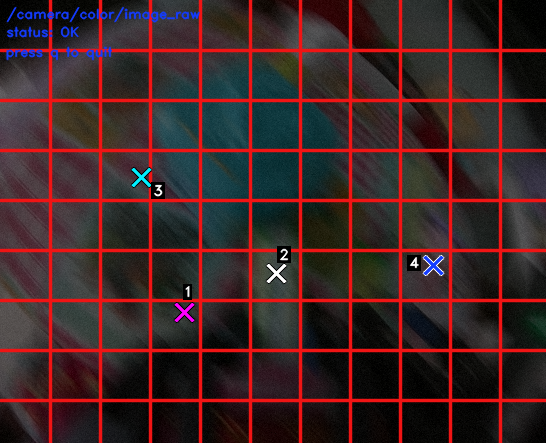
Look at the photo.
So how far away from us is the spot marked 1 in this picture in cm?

12.5 cm

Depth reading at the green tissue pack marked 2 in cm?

9.1 cm

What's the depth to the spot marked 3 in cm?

13.1 cm

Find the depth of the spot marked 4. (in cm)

22.7 cm

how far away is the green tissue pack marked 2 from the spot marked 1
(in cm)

7.9 cm

